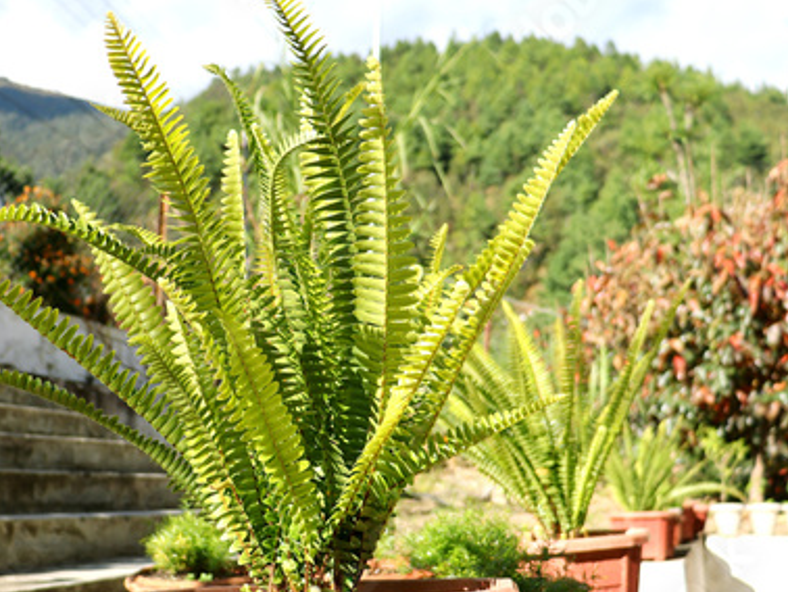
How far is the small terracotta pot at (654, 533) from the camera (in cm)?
355.7
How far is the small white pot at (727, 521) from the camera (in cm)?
542.2
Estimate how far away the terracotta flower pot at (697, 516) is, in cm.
504.7
